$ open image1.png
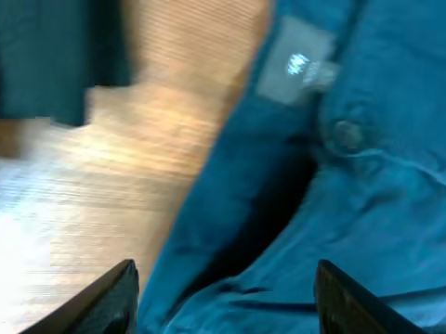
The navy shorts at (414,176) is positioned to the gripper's right.
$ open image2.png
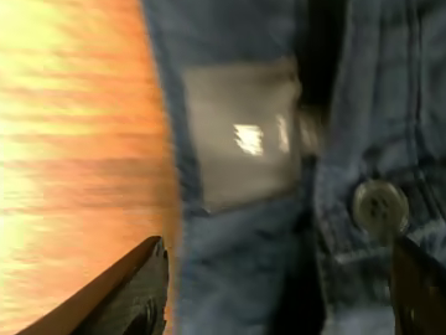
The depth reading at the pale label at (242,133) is 11.3 cm.
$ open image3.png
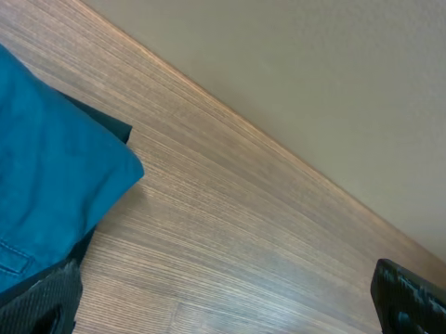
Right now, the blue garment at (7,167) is 19.6 cm from the gripper tips.
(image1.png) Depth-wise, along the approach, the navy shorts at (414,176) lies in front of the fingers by 11.7 cm.
